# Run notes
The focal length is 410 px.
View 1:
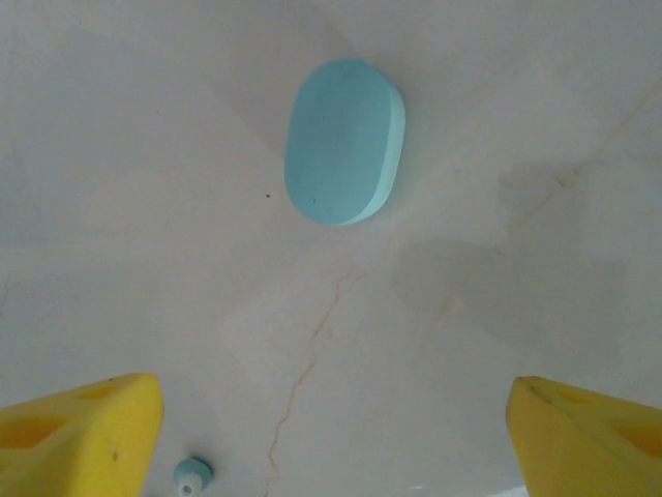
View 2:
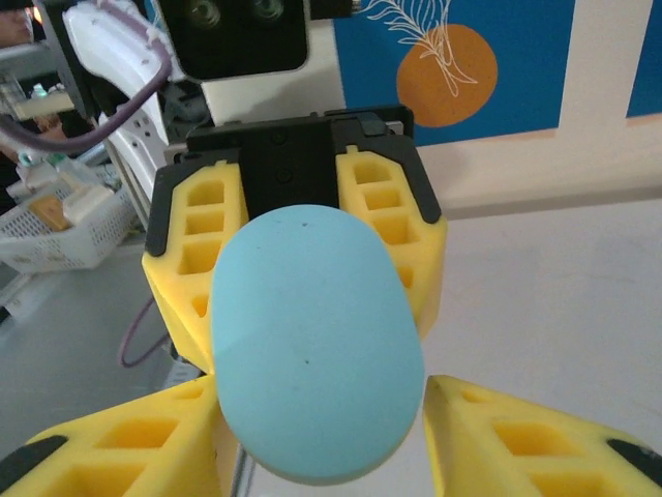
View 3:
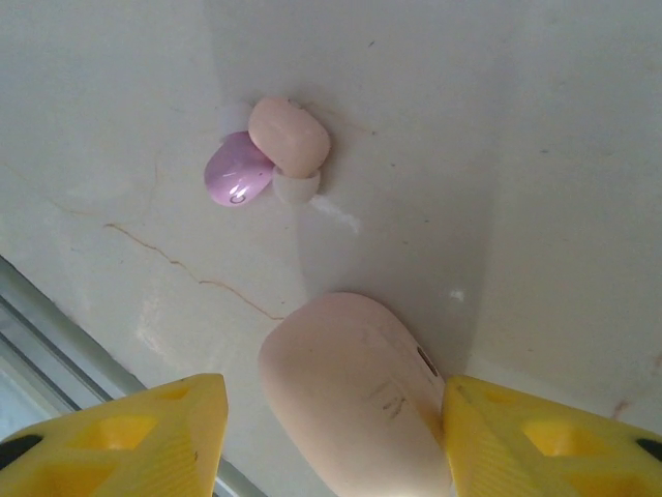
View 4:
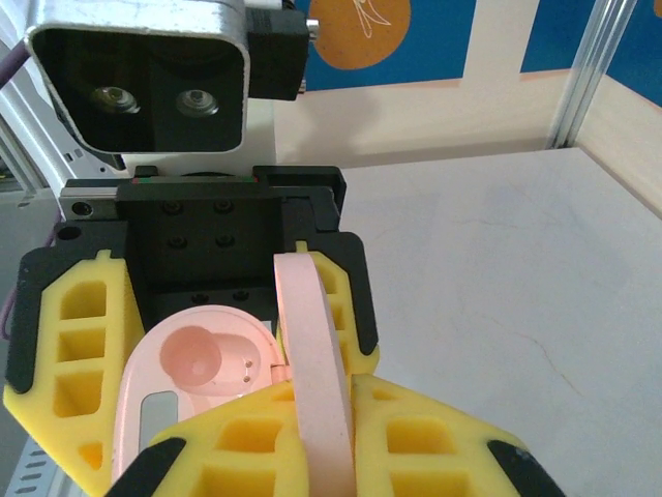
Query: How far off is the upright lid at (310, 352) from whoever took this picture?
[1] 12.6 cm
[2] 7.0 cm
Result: [2]
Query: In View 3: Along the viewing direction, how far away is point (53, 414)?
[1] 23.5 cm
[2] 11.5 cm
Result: [1]
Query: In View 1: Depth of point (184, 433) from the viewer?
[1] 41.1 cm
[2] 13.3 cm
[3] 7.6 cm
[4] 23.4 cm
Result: [4]
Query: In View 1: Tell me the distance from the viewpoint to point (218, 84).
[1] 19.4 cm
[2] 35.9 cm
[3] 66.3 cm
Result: [1]
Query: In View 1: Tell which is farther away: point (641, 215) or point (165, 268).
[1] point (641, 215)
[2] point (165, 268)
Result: [2]
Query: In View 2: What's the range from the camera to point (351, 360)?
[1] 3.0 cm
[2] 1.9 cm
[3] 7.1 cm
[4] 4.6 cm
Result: [3]
